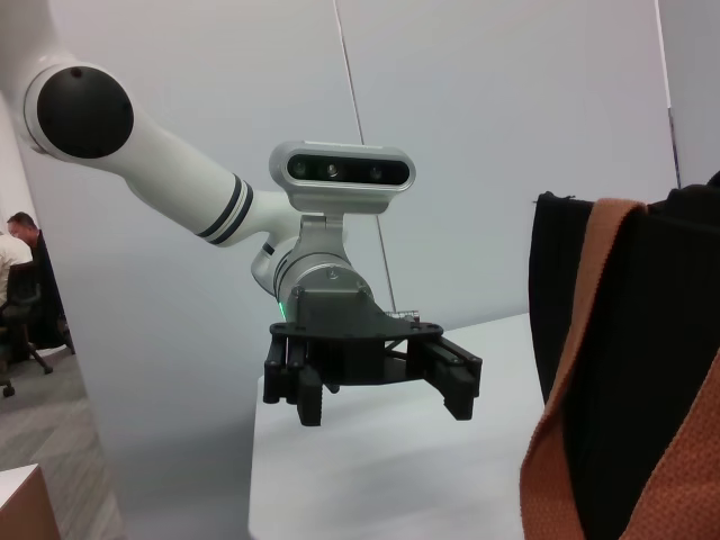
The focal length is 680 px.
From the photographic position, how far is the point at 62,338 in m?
4.351

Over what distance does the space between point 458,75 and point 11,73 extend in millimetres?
549

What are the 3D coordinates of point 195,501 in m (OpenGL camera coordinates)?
(-0.223, -0.297, -0.887)

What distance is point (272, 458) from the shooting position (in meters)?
0.586

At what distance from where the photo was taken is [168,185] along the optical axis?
0.524m

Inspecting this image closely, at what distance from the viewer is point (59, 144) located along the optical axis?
0.460 m

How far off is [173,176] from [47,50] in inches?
4.65

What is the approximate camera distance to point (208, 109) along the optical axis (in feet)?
2.700

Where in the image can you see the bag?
(585,339)

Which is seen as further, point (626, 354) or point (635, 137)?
point (635, 137)

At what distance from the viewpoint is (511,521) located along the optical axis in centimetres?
42.5

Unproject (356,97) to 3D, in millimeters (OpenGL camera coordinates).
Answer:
(-14, 217, -849)

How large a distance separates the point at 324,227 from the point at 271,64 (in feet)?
1.269

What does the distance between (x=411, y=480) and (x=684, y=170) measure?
64.0cm

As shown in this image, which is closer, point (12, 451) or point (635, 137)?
point (635, 137)

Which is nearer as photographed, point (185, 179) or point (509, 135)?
point (185, 179)

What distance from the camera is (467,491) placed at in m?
0.471

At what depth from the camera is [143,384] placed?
2.808 feet
